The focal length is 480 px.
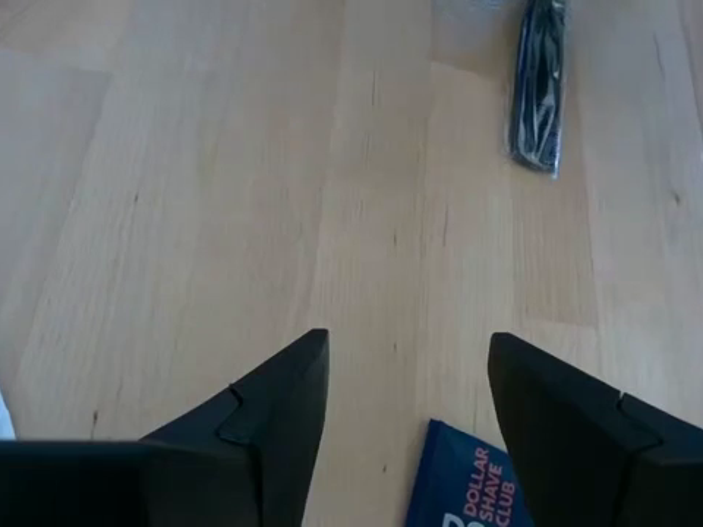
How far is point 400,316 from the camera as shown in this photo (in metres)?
0.198

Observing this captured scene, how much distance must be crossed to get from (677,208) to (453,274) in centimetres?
15.7

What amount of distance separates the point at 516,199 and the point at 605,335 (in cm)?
7.9

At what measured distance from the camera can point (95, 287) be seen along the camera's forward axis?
0.169 meters

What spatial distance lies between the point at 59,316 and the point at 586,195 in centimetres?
24.7

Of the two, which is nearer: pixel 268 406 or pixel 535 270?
pixel 268 406

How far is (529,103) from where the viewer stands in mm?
255

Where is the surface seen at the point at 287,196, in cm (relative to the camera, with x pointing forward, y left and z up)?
(20.0, 2.7, 2.8)

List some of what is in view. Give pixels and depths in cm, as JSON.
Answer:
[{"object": "navy tube", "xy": [470, 491], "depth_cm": 17.3}]

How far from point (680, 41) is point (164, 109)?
338mm

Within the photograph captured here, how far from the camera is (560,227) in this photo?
0.778ft

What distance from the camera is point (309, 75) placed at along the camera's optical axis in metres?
0.223

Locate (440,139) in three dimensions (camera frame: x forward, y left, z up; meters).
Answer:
(0.232, -0.044, 0.061)

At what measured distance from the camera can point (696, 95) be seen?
0.304 meters

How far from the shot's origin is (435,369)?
0.640ft

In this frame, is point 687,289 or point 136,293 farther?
point 687,289

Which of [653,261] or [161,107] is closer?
[161,107]

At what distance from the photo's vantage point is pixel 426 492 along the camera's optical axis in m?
0.173
